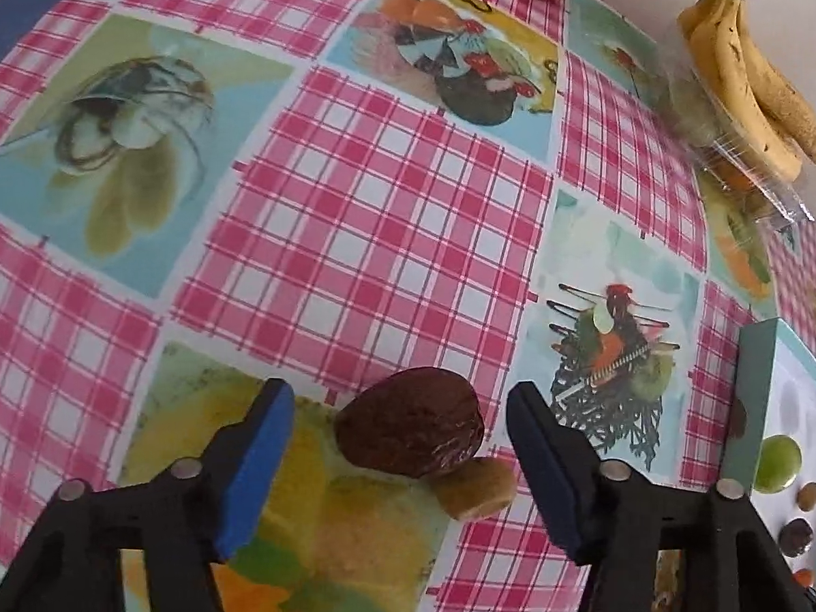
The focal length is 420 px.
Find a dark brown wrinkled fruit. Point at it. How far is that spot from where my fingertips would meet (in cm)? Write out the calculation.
Where the fingertips would meet: at (395, 383), depth: about 13.1 cm
Dark brown wrinkled fruit: at (417, 424), depth: about 11.1 cm
Ahead = object depth - fingertip depth = 11.1 - 13.1 = -2.0 cm
Right of the fingertips: about 0.6 cm
Down from the fingertips: about 0.7 cm
Distance = sqrt(ahead^2 + right^2 + down^2) = sqrt((-2.0)^2 + 0.6^2 + 0.7^2) = 2.2 cm
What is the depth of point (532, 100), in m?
0.20
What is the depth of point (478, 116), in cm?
18.3
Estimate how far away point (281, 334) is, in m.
0.13
